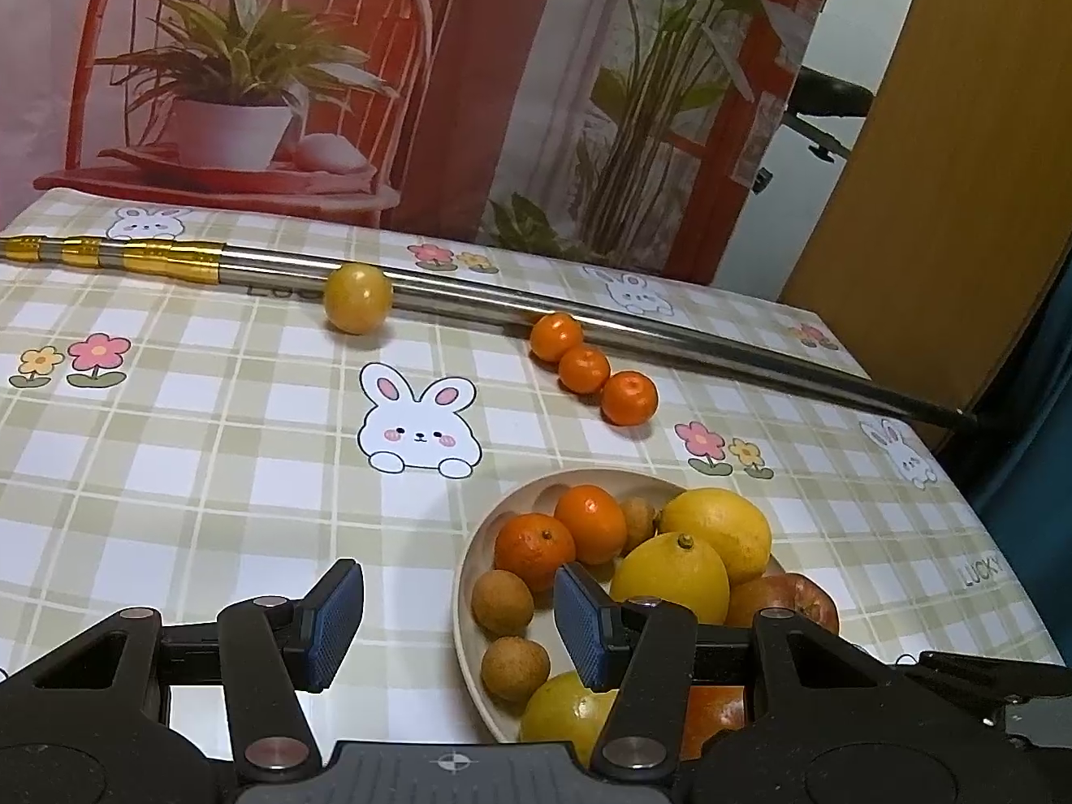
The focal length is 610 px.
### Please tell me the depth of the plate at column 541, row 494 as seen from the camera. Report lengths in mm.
Approximately 300 mm

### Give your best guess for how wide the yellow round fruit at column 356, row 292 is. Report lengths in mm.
Approximately 45 mm

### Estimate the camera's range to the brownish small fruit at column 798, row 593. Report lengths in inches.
Approximately 9.3 in

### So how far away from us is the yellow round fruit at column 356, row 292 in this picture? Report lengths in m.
Approximately 0.377 m

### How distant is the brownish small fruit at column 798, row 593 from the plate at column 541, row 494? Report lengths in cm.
Approximately 13.7 cm

